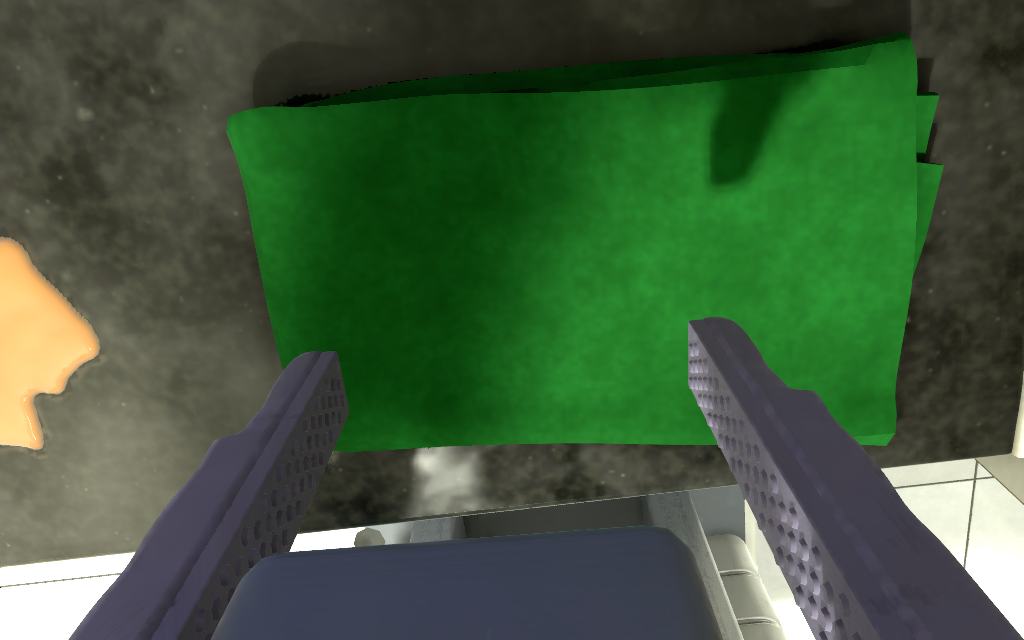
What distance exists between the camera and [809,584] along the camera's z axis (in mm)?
96

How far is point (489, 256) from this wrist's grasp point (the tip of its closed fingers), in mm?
55

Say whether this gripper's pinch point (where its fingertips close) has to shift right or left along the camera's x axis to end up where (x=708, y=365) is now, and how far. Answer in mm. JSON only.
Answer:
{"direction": "right", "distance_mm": 40}

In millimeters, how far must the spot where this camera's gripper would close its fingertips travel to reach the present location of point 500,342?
56

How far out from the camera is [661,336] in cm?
22.3

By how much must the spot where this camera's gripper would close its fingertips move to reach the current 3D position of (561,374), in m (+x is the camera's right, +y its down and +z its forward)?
(0.015, 0.006, 0.059)

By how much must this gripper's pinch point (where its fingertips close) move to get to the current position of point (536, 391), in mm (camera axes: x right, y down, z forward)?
(7, 12, 60)

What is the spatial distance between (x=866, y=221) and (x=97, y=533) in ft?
0.97

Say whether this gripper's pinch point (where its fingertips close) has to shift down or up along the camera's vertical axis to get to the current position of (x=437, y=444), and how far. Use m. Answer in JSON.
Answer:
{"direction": "down", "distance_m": 0.029}

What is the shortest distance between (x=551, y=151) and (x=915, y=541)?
0.462 feet

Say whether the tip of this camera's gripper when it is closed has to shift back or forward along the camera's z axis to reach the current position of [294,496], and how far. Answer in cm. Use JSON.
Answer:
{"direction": "back", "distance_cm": 3.8}

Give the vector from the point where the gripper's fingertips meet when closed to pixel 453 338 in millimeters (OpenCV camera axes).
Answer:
(-19, -5, 55)

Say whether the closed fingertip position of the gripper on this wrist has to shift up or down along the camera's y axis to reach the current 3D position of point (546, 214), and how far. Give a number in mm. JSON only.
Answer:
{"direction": "up", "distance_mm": 42}

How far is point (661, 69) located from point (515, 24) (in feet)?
0.15

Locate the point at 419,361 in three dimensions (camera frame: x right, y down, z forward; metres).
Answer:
(-0.029, 0.013, 0.224)

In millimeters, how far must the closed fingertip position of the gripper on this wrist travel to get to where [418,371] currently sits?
64

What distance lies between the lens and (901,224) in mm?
206

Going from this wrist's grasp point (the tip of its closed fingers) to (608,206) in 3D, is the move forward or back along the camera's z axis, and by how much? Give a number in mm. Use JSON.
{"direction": "forward", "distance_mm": 39}

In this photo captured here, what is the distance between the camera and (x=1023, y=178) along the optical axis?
0.737ft

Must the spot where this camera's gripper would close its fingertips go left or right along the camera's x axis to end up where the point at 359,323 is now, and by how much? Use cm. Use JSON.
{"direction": "left", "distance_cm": 4.7}
